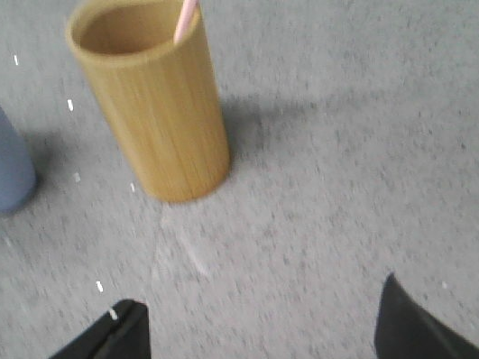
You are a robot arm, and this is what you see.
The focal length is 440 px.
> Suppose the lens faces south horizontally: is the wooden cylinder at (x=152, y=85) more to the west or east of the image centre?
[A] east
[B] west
A
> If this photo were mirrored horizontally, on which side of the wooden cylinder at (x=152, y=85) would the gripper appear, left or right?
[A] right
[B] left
B
